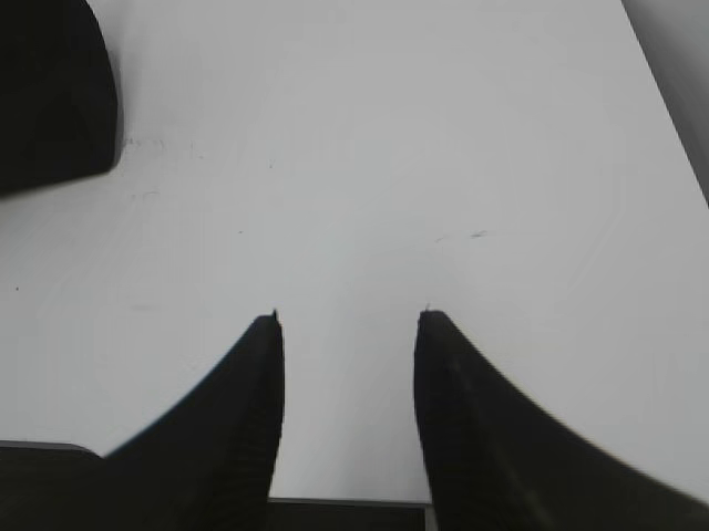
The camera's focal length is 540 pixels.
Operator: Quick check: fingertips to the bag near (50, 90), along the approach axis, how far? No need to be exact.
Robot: ~25 centimetres
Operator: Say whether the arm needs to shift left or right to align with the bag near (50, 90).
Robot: Left
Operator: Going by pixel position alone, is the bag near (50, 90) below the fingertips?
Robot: No
